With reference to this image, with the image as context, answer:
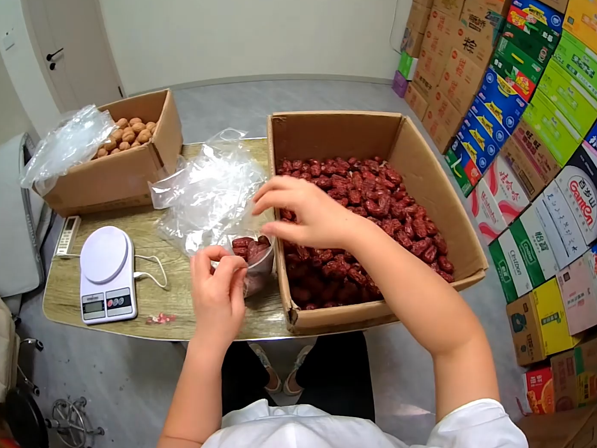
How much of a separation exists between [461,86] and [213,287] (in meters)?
2.051

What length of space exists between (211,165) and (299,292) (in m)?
0.370

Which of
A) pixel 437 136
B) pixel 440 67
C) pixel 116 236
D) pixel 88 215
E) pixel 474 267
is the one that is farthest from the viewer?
pixel 437 136

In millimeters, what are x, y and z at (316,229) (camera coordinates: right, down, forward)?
(21, 6, 308)

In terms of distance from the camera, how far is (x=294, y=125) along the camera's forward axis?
574mm

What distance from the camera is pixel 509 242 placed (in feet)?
3.883

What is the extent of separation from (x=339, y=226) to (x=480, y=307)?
155.5cm

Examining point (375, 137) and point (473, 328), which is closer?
point (473, 328)

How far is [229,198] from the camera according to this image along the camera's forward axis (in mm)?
557

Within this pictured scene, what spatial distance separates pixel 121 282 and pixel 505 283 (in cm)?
178.2

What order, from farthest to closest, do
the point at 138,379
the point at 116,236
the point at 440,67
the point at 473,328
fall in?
1. the point at 440,67
2. the point at 138,379
3. the point at 116,236
4. the point at 473,328

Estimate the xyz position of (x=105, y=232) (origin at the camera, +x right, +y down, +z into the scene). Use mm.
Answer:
(-442, 22, 486)

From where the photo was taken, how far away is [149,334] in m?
0.429

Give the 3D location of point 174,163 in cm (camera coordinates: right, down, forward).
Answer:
(-28.4, -13.7, 54.6)

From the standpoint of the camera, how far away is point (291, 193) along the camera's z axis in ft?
1.024

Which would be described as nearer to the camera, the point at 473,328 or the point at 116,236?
the point at 473,328

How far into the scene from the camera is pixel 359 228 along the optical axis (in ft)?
1.010

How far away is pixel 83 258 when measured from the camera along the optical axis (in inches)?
17.58

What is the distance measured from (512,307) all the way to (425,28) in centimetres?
234.1

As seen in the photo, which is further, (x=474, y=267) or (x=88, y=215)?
(x=88, y=215)

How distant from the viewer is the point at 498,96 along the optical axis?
1.141 metres

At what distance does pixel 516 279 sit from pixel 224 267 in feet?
5.160

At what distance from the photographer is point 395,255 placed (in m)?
0.295
